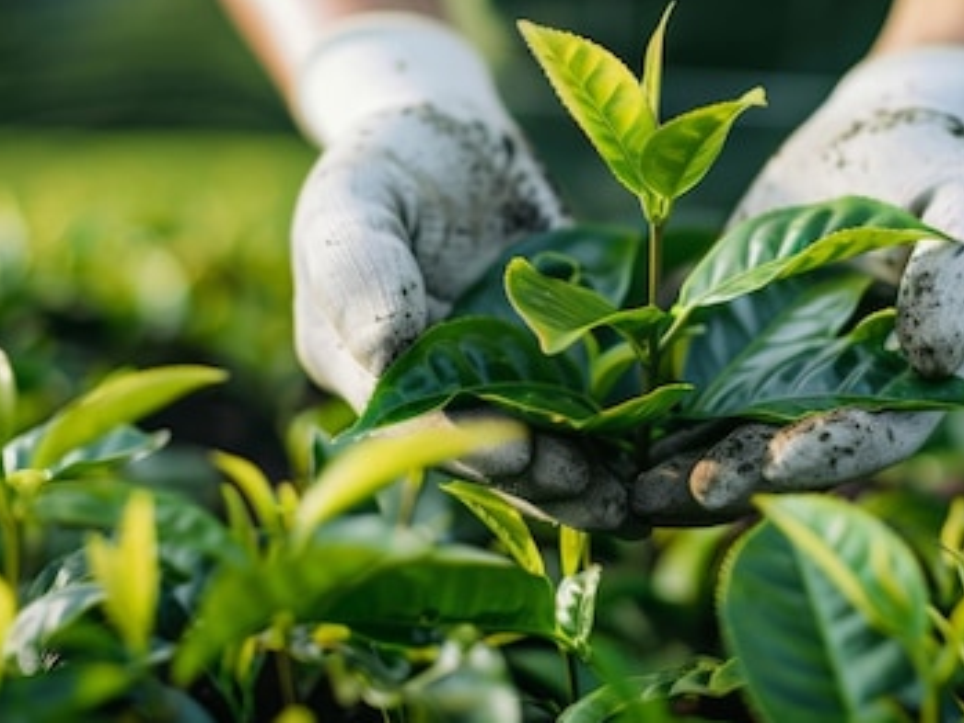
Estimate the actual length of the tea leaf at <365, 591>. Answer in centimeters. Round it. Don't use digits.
ten centimetres
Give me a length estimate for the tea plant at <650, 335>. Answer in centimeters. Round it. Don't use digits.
eighteen centimetres
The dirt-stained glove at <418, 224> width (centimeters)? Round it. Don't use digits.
ten centimetres
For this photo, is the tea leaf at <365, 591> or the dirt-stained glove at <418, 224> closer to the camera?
the tea leaf
